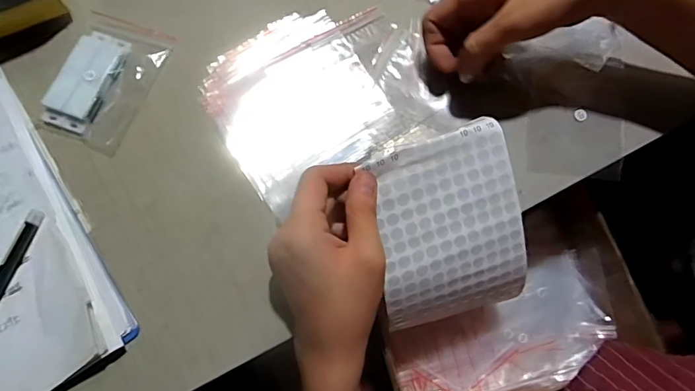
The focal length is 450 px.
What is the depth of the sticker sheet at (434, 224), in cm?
36.0
